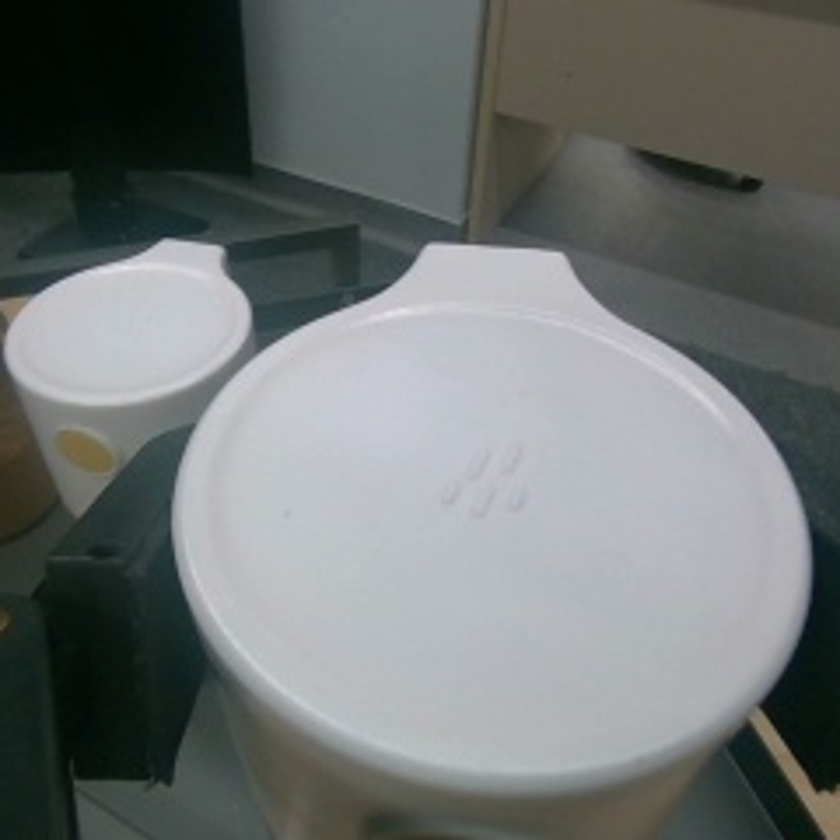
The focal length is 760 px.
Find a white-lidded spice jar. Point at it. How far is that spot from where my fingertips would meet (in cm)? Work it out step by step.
Where the fingertips would meet: at (450, 479), depth ≈ 11.2 cm
White-lidded spice jar: at (491, 509), depth ≈ 7.4 cm
Ahead = object depth − fingertip depth = 7.4 − 11.2 = -3.8 cm
Right of the fingertips ≈ 0.1 cm
Down from the fingertips ≈ 0.0 cm
Distance = √(ahead² + right² + down²) = √((-3.8)² + 0.1² + 0.0²) = 3.8 cm
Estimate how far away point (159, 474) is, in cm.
8.8
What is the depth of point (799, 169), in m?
1.34
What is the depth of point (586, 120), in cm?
146.3
